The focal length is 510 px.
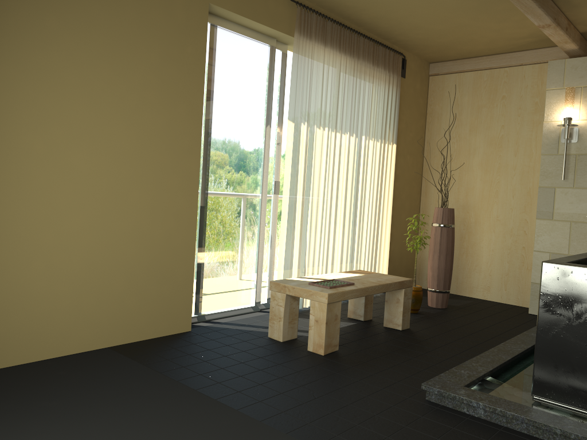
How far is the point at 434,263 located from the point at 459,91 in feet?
6.90

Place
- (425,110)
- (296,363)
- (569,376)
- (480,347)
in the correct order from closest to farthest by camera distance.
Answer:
1. (569,376)
2. (296,363)
3. (480,347)
4. (425,110)

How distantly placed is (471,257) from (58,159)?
4.38 metres

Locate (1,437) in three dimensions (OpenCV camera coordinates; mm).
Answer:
(-1141, 880, 1985)

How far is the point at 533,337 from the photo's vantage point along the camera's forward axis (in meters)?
3.72

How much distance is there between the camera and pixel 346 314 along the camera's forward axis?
441 centimetres

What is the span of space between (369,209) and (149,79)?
269 centimetres

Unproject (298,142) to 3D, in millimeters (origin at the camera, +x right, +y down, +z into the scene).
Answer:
(41, -590, 4291)

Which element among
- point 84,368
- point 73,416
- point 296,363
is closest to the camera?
point 73,416

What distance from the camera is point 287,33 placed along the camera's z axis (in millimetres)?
4148

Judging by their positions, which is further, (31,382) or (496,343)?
(496,343)

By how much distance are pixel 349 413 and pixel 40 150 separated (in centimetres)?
212

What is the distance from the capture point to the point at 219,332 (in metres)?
3.63

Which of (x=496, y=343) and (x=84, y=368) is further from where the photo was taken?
(x=496, y=343)

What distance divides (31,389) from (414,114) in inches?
185

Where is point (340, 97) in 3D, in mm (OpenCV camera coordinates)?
(429, -1054, 4672)

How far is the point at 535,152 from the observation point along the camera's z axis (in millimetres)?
5206

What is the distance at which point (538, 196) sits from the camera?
16.0 feet

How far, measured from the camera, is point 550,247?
480 centimetres

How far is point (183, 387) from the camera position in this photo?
2590 millimetres

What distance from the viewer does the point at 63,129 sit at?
2853 mm

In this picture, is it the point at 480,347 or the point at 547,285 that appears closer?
the point at 547,285

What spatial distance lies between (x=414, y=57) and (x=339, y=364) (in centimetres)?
389
